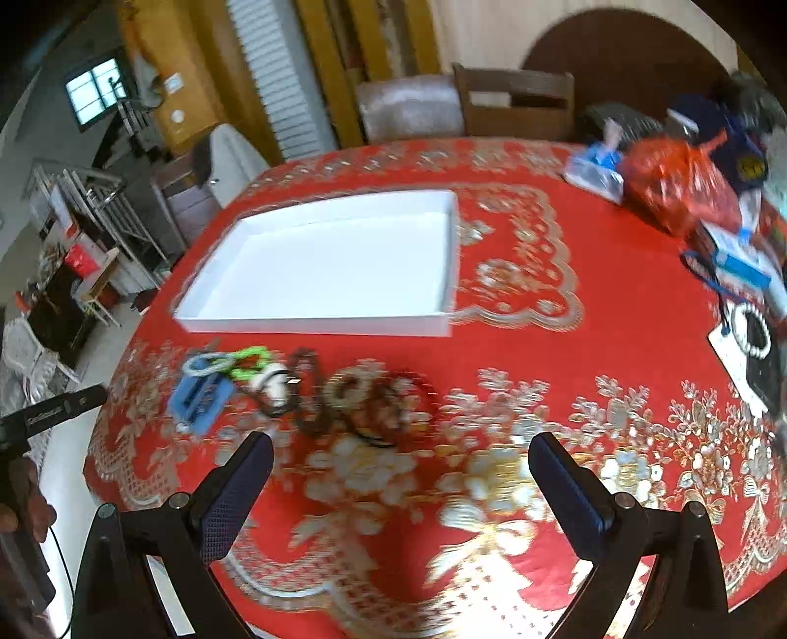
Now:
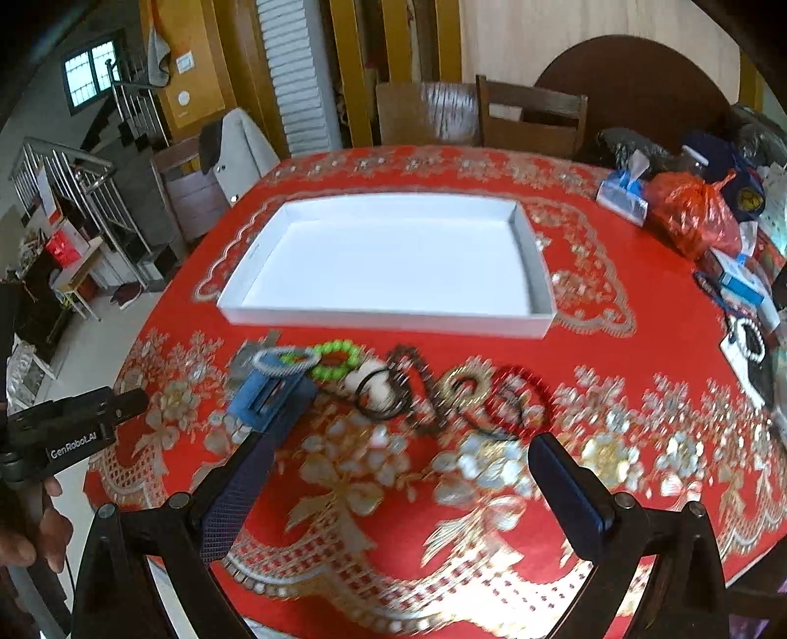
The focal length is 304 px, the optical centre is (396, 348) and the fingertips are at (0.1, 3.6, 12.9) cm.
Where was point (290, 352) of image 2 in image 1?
[219, 357]
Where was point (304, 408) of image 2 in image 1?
[223, 405]
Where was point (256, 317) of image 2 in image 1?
[204, 327]
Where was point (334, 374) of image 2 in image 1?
[245, 375]
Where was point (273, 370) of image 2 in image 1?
[195, 372]
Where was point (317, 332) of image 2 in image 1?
[245, 338]
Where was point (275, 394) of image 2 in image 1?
[209, 392]
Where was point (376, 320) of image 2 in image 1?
[289, 325]
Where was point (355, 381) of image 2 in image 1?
[257, 381]
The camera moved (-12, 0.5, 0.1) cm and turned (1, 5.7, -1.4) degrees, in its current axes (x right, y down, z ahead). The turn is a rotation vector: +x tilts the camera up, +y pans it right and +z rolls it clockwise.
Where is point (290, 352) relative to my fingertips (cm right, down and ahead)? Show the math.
Same point in image 1: (219, 357)
Lens distortion: too large to triangulate
Depth: about 26.4 cm
Right of the camera: about -9.6 cm
Down from the camera: about 0.4 cm
From the fingertips = (right, down, depth) - fingertips = (-9.6, 0.4, 26.4) - (0.1, 3.6, 12.9) = (-9.7, -3.2, 13.5) cm
If I closed now, would that point be between the fingertips? no
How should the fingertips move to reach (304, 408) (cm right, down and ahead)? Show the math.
Same point in image 1: (223, 405)
Lens distortion: too large to triangulate
Depth: about 24.0 cm
Right of the camera: about -7.6 cm
Down from the camera: about 5.0 cm
From the fingertips = (right, down, depth) - fingertips = (-7.6, 5.0, 24.0) - (0.1, 3.6, 12.9) = (-7.7, 1.4, 11.1) cm
If I closed now, would that point be between the fingertips? no
